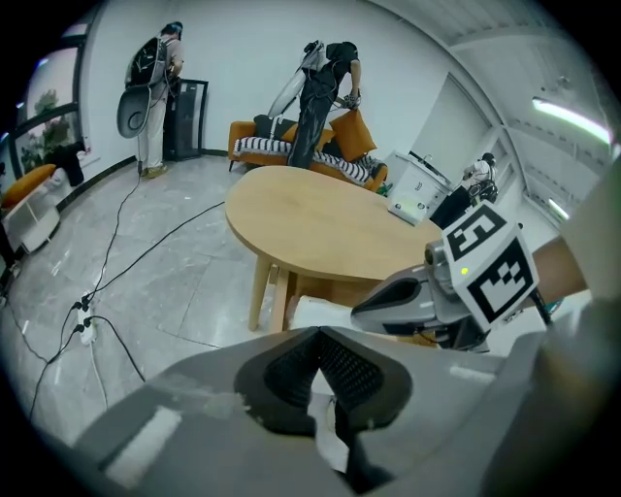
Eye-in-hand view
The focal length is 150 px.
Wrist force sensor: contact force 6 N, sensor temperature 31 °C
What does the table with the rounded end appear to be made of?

The table appears to be made of light-coloured wood.

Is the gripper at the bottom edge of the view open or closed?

Closed, or nearly so

Depth to the point at (x=422, y=208), please. Measure in centimetres. Round it. Answer in JSON.

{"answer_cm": 46}

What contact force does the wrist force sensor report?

The wrist force sensor reports a contact force of 6 N.

In the actual world, the spot at (x=413, y=201) is how far from the orange sofa at (x=239, y=132)? Measure in centimetres. Round it. Answer in JSON.

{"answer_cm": 157}

How far is the orange sofa at (x=239, y=132) from where the picture was taken? Measure in centimetres. Round it. Answer in JSON.

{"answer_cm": 108}

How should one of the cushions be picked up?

Grip a corner or edge gently

